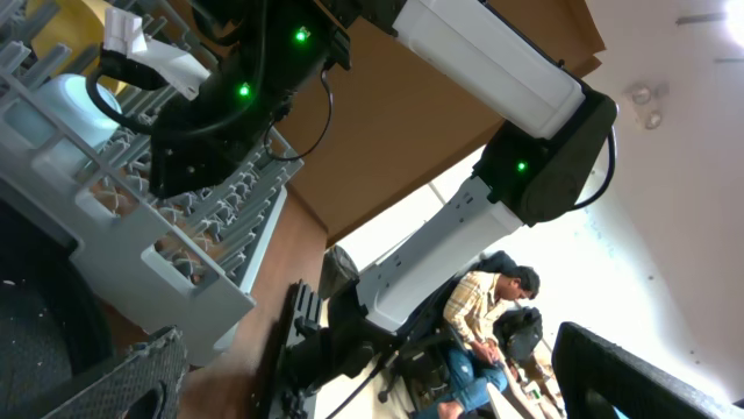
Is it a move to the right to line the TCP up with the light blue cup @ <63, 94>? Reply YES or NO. NO.
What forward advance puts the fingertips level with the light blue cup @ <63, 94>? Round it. 25 cm.
